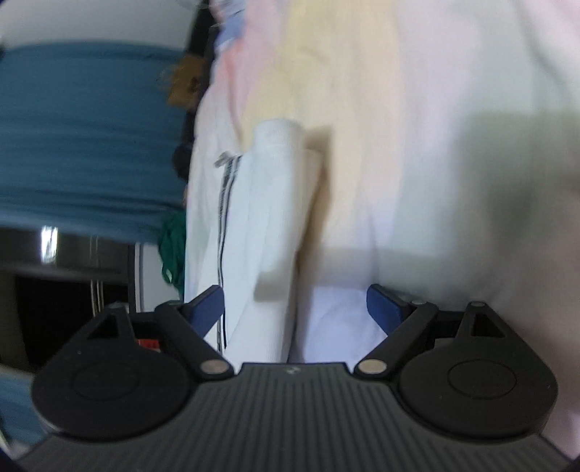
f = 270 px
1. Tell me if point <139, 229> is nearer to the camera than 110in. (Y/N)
Y
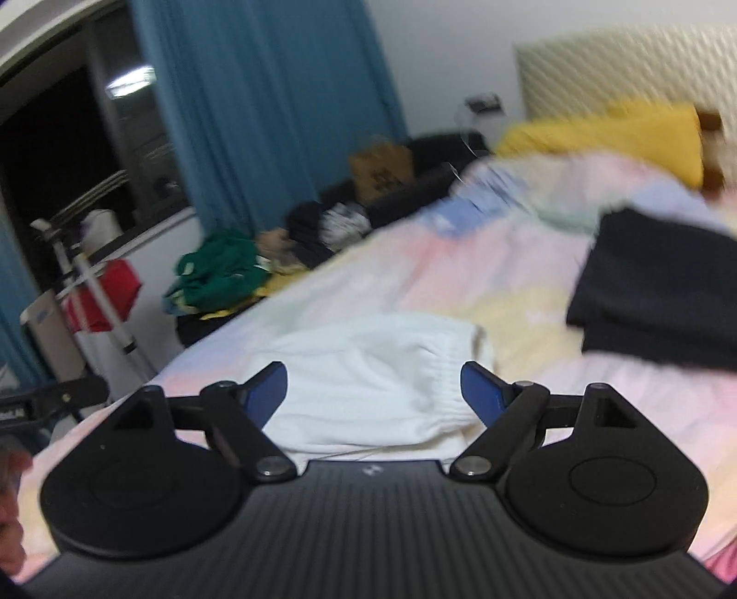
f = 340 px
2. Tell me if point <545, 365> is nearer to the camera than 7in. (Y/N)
N
